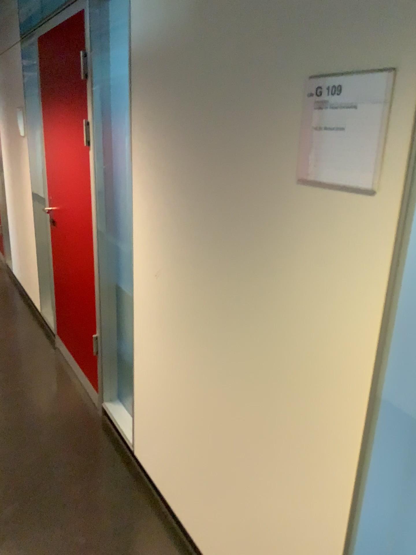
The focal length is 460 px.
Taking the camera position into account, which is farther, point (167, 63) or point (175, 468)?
point (175, 468)

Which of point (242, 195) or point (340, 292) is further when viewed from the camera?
point (242, 195)

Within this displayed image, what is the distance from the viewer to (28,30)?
3.10 m

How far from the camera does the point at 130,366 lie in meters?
2.42

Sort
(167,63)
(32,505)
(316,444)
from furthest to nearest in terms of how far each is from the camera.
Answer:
(32,505), (167,63), (316,444)

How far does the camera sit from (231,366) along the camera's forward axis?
1378 mm

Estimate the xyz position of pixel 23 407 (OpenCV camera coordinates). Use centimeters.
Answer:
(-107, 79, 267)

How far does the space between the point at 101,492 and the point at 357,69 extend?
200cm

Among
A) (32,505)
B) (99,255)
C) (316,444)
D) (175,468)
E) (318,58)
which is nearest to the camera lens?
(318,58)

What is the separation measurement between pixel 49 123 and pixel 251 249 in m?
2.22

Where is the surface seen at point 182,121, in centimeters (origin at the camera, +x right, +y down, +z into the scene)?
(-8, -48, 146)

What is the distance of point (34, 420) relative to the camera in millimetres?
2559

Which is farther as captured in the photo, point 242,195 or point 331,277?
point 242,195

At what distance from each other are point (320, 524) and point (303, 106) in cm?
99

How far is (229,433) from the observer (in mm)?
1438

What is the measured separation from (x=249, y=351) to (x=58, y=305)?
206cm

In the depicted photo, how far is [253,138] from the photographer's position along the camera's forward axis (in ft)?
3.81

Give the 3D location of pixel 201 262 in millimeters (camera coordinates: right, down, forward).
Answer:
(-18, -29, 1452)

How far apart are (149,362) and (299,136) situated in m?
1.23

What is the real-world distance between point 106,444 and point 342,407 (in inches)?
68.1

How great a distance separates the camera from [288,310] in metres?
1.13

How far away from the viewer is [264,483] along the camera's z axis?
1301mm

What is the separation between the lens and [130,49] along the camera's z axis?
1.72 metres
